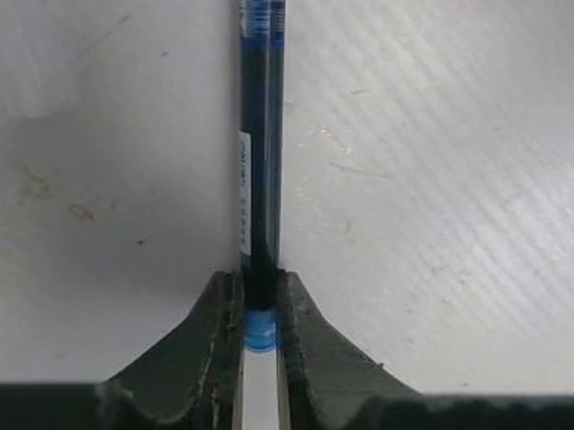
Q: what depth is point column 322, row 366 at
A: 3.4 inches
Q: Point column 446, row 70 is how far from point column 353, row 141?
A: 1.1 inches
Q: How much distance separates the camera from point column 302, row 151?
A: 5.6 inches
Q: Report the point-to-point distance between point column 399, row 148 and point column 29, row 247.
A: 3.7 inches
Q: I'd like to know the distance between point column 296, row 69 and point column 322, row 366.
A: 2.8 inches
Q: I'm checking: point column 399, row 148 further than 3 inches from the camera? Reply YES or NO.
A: YES
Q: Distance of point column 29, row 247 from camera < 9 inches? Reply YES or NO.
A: YES
